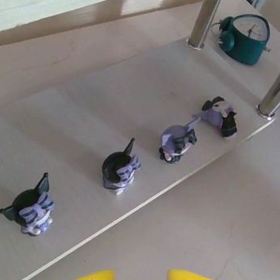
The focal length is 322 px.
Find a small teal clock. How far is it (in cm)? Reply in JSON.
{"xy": [243, 38], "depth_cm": 59.1}
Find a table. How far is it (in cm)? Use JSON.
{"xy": [241, 215], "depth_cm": 46.0}
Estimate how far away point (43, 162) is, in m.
0.369
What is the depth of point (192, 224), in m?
0.438
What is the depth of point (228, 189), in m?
0.478
